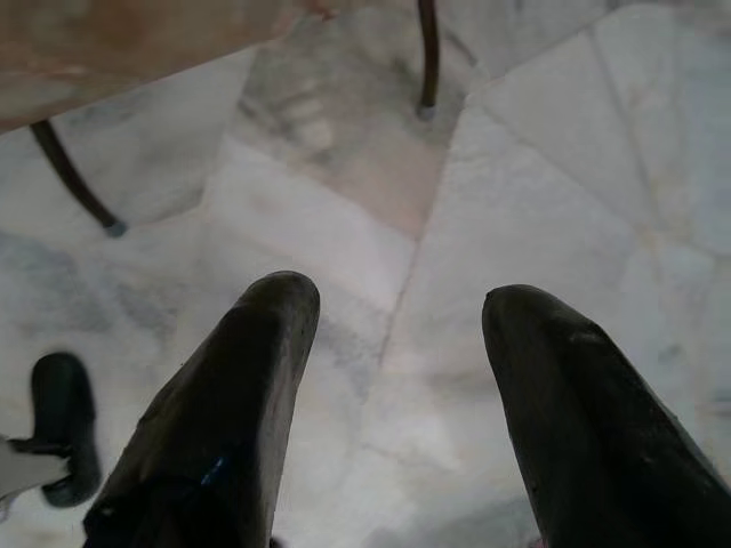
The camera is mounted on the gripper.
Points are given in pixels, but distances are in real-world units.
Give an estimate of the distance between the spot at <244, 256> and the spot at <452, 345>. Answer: 32.6 cm
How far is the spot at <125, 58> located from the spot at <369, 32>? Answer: 42.2 cm
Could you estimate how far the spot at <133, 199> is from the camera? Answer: 62.5 cm
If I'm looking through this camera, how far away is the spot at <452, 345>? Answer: 67.8 cm
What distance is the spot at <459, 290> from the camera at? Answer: 68.4 cm
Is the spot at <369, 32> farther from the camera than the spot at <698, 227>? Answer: nope
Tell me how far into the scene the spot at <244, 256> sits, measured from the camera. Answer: 64.4 cm
